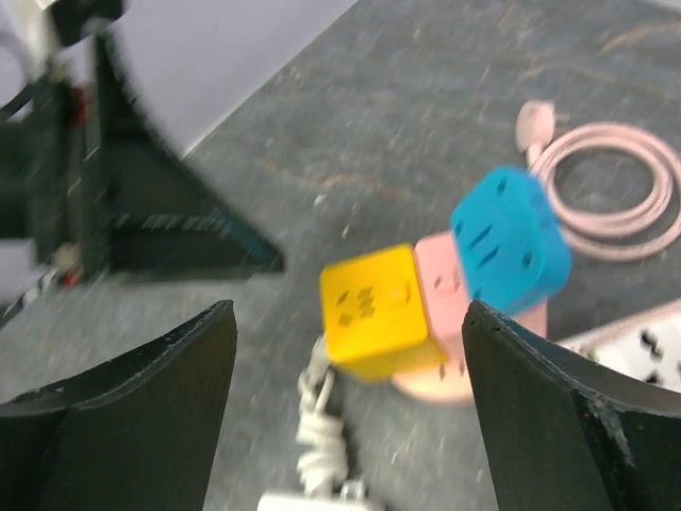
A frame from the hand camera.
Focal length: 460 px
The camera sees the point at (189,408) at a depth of 0.107 m.
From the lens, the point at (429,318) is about 0.246 m away.
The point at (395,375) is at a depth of 0.289 m.
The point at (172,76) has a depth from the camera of 0.548 m.
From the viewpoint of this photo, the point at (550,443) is 0.082 m away.
